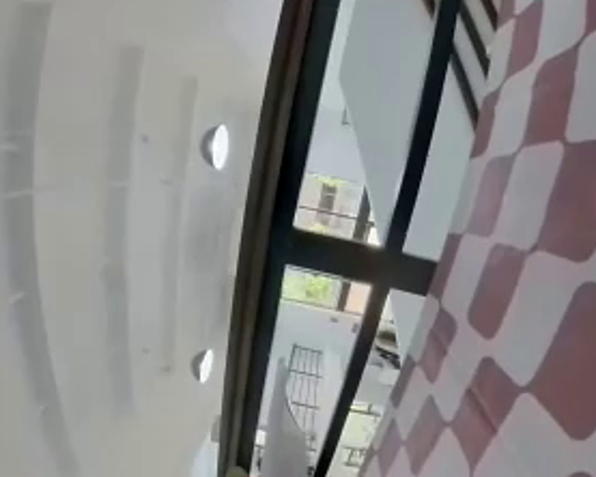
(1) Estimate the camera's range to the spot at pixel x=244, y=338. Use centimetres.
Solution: ~52.6 cm
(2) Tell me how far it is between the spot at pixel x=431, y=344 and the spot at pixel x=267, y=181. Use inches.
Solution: ~12.5 in
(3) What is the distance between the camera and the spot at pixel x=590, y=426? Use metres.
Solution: ~0.120 m
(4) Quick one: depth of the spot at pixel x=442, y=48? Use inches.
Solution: ~18.0 in
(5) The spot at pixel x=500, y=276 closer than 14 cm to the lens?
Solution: no
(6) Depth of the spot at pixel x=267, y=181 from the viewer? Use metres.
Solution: ~0.484 m
